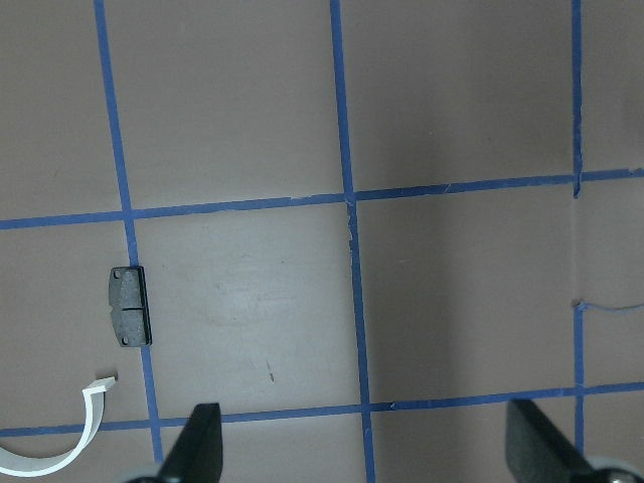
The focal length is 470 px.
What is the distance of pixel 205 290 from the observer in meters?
0.515

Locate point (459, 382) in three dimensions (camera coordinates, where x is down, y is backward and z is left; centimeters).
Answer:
(16.1, -53.9, -14.8)

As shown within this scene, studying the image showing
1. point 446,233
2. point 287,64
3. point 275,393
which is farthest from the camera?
point 275,393

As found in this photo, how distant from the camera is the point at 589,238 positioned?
508 mm

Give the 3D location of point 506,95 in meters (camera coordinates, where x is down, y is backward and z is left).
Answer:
(-0.150, -0.478, -0.179)

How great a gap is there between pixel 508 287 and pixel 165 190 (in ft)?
1.263

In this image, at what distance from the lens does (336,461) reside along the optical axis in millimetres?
556

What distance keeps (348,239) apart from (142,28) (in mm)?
296

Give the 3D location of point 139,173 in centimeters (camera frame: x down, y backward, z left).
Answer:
(-7.2, -49.2, 20.0)

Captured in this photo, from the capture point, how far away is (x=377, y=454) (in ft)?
1.826

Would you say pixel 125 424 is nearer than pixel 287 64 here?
No

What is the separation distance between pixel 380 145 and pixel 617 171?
251 millimetres

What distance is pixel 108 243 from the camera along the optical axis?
504 mm

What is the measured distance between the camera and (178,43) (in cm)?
46.7

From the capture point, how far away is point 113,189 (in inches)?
19.47

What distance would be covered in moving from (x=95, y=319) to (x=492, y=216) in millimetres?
449

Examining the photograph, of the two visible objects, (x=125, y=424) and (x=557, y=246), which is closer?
(x=557, y=246)

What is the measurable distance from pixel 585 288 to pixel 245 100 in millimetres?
419

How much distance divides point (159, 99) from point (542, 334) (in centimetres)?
48.5

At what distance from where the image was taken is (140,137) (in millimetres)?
485

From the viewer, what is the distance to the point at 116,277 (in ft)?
1.668

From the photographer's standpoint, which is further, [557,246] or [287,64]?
[557,246]

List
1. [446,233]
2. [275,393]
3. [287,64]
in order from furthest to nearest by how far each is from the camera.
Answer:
[275,393], [446,233], [287,64]
